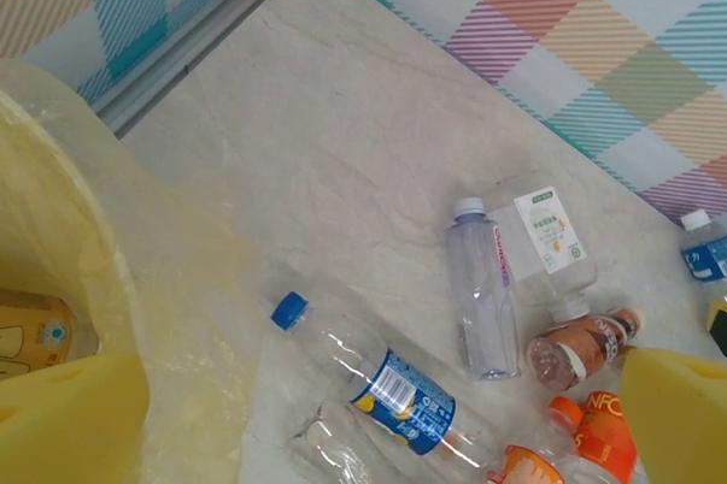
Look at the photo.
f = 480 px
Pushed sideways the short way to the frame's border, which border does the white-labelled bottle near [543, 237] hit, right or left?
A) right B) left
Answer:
A)
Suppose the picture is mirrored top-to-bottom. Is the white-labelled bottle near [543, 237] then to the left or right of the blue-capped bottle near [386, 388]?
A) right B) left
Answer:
A)
